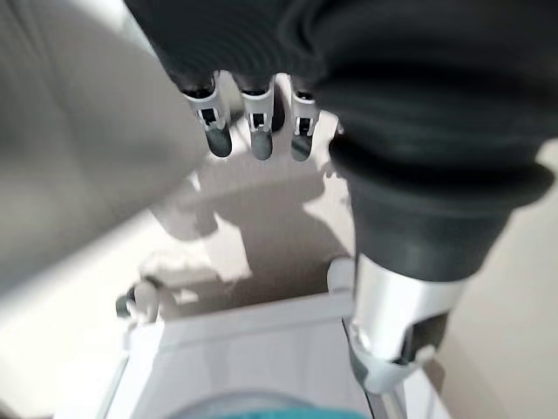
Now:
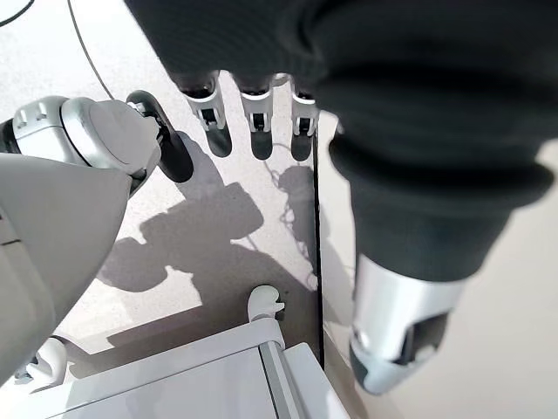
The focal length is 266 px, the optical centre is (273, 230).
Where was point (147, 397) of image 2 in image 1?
[231, 345]
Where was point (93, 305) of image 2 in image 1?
[183, 257]
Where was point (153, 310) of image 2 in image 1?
[233, 268]
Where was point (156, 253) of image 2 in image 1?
[241, 212]
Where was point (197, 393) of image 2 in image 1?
[278, 350]
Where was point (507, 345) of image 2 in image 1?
out of view
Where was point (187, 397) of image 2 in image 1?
[269, 352]
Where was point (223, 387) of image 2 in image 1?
[304, 349]
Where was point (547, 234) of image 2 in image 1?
out of view
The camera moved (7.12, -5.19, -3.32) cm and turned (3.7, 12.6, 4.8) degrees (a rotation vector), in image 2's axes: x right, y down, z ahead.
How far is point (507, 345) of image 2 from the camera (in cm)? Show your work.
Match in image 1: out of view, so can't triangulate
Depth ≈ 31.3 cm
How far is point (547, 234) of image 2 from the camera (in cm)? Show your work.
Match in image 1: out of view, so can't triangulate
Depth ≈ 25.3 cm
